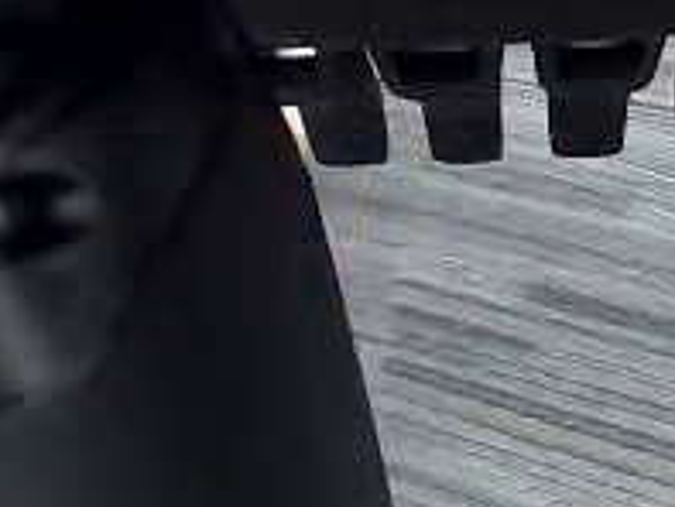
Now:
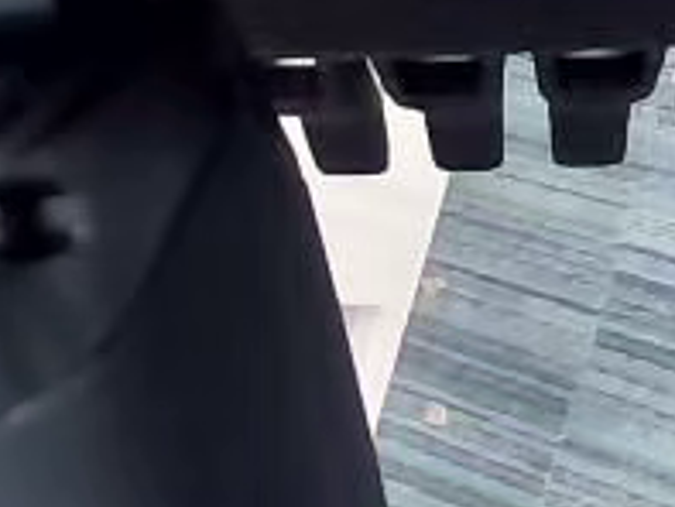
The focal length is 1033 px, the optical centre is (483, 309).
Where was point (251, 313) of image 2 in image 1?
on the gripper
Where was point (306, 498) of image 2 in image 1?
on the gripper
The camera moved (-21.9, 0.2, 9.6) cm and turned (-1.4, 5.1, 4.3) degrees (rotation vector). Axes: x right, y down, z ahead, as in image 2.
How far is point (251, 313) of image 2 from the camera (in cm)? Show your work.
In image 1: it moves with the camera, so can't triangulate
Estimated depth ≈ 6.7 cm
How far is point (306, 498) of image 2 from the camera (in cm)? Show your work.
In image 1: it moves with the camera, so can't triangulate
Estimated depth ≈ 7.4 cm
